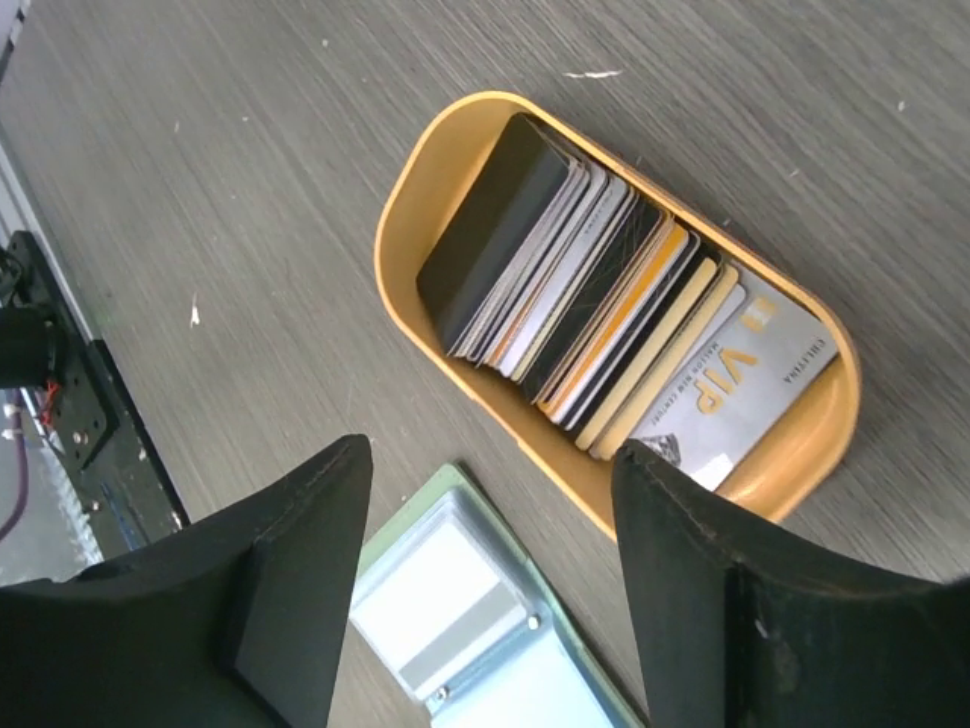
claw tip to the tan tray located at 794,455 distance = 4.9 inches
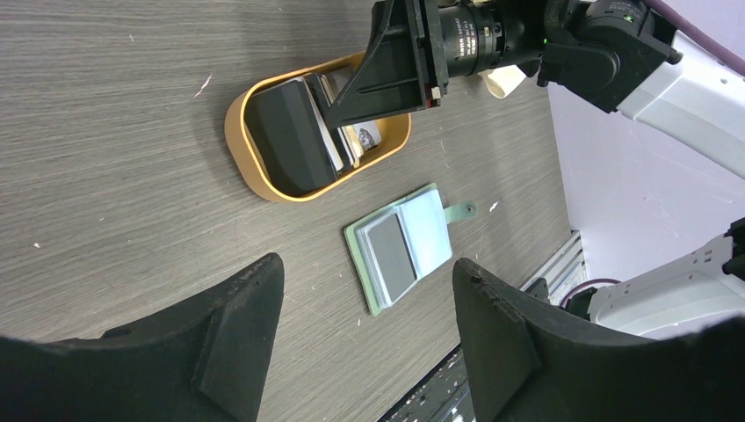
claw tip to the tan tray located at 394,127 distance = 11.2 inches
